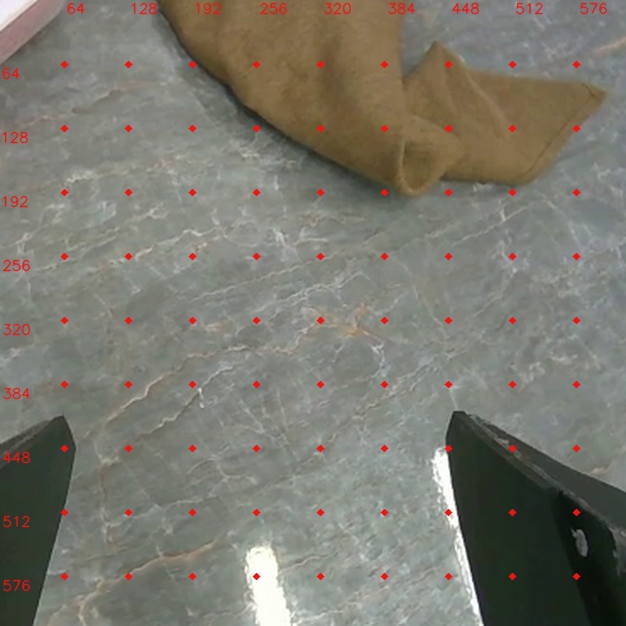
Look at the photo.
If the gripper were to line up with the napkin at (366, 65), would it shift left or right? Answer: Right.
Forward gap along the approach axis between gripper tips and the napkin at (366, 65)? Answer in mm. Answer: 340 millimeters.
